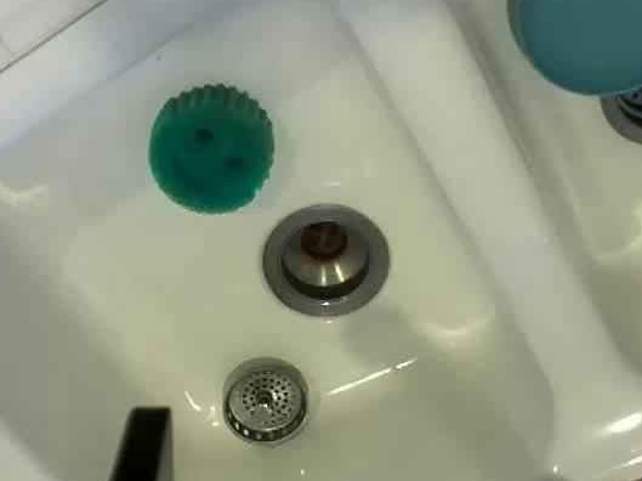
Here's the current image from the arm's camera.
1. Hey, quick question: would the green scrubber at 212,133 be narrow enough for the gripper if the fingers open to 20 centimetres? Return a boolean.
true
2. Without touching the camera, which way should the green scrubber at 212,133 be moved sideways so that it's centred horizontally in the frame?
right
